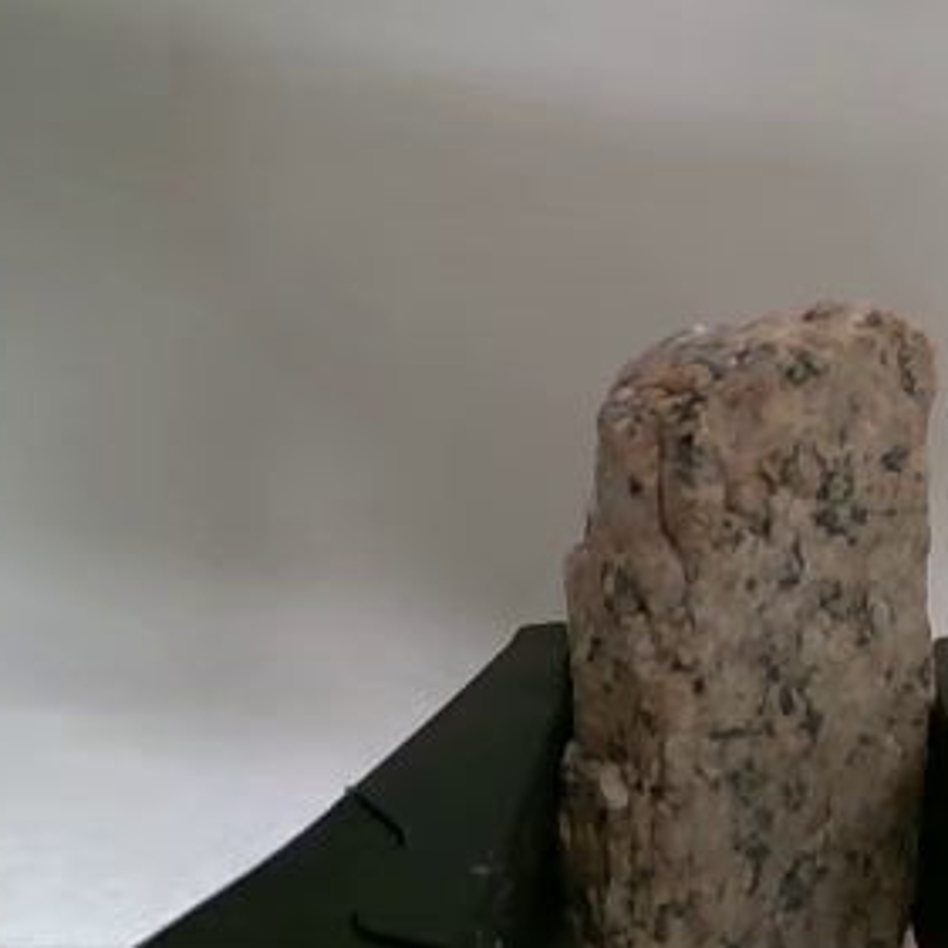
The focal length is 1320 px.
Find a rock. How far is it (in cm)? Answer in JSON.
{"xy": [747, 578], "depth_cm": 8.2}
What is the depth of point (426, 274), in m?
0.146
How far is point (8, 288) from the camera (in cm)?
14.1
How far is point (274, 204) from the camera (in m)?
0.145
